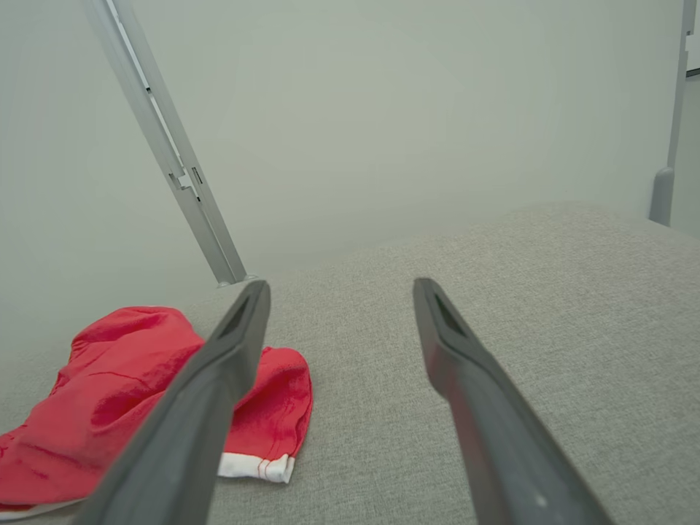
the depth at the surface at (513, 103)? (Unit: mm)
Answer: ~709 mm
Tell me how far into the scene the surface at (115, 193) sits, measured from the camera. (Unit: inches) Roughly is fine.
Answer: ~29 in
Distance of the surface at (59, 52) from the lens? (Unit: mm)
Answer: ~608 mm
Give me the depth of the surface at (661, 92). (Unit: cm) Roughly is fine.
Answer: ~72 cm
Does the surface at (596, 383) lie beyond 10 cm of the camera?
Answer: yes
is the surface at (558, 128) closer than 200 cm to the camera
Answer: yes
